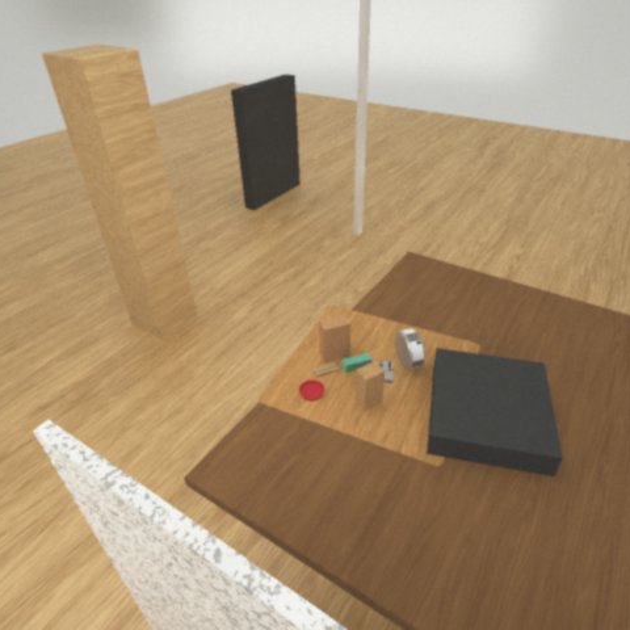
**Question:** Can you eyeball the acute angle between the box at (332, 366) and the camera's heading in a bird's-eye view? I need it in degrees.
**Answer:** 69

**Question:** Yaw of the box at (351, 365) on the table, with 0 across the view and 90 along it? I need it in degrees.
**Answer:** 18

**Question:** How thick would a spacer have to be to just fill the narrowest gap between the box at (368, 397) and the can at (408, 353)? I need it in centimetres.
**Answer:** 9

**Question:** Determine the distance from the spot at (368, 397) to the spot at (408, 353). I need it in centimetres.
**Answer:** 14

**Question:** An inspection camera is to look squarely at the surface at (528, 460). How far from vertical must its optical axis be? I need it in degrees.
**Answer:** 89

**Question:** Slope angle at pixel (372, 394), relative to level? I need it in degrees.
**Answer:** 90

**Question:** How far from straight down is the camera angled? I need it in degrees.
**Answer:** 53

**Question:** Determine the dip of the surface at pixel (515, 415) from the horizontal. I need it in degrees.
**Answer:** 0

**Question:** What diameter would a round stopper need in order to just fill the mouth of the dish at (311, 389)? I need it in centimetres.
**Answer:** 5

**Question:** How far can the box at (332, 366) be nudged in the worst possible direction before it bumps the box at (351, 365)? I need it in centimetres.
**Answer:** 1

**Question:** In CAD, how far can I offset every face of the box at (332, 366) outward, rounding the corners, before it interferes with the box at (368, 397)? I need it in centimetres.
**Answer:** 9

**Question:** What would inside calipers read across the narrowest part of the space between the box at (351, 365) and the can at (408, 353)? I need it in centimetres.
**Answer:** 6

